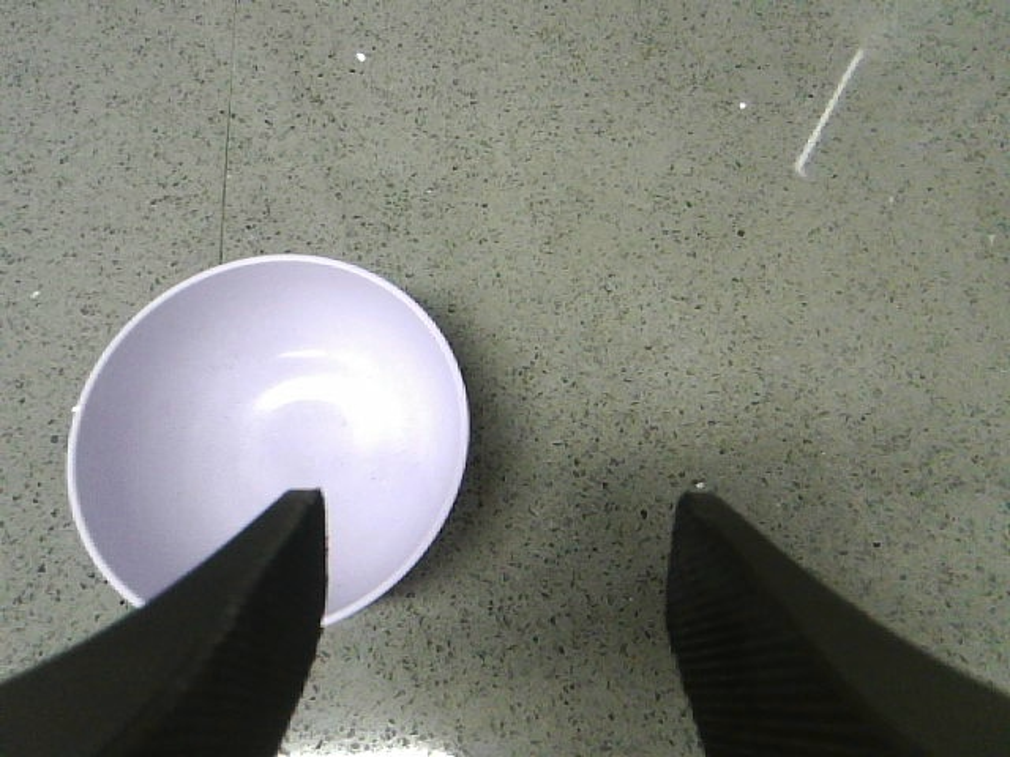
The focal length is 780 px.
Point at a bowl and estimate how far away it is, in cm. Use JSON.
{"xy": [270, 428], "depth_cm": 31.2}
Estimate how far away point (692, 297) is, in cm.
34.8
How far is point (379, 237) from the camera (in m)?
0.357
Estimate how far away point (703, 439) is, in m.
0.324
